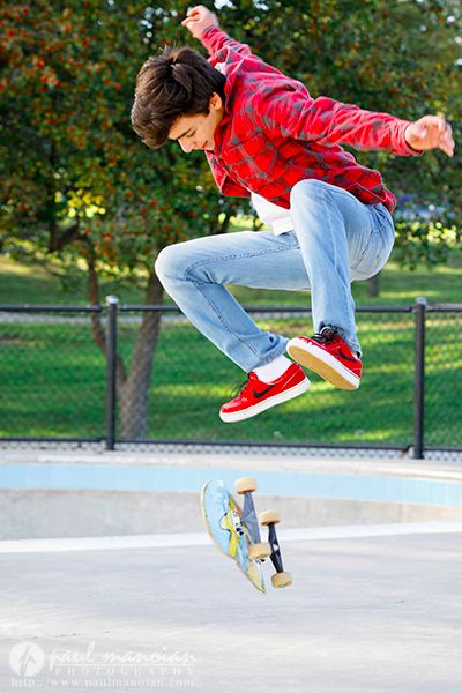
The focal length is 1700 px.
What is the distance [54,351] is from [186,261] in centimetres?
1728

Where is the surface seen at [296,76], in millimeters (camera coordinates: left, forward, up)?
(-578, 15028, 2388)

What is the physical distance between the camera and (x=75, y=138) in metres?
14.5

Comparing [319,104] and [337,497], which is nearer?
[319,104]

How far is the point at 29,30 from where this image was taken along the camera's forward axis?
14406mm

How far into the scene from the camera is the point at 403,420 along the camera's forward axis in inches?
823

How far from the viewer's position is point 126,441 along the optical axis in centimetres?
1358

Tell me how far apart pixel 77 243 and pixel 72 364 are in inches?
385

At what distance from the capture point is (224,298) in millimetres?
6249

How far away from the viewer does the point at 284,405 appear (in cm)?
2096

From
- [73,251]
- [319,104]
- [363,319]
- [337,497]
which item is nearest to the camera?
[319,104]

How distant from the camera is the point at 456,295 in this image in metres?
36.8

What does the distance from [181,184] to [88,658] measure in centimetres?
937

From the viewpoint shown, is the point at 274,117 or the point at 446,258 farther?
the point at 446,258

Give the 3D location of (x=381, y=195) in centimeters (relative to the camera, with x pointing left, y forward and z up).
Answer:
(-55, 616, 55)

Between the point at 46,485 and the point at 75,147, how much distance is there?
4.15m

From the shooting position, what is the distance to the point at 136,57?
585 inches

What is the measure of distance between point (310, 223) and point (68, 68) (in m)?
8.90

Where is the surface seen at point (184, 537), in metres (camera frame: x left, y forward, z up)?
(0.25, 9.22, -1.04)

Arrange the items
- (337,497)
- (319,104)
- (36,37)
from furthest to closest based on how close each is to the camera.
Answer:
(36,37), (337,497), (319,104)

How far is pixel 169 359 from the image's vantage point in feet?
82.8

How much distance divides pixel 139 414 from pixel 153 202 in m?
2.39

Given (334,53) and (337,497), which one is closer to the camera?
(337,497)
